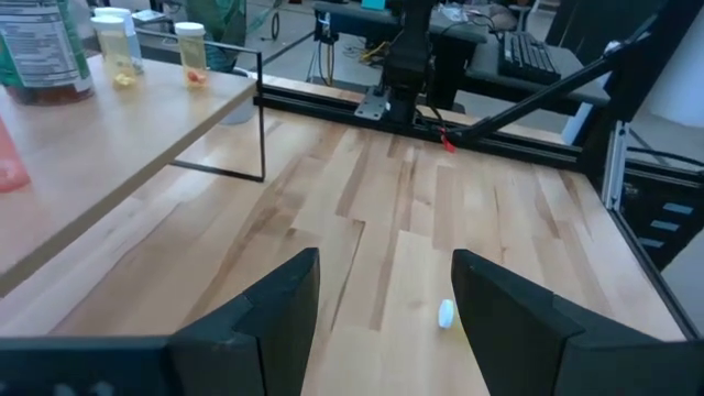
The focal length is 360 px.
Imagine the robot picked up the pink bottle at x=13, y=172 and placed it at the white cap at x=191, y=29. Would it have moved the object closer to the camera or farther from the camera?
Farther
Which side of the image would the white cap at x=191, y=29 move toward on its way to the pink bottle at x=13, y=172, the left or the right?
Left
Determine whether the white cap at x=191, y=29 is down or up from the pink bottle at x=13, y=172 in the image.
Up
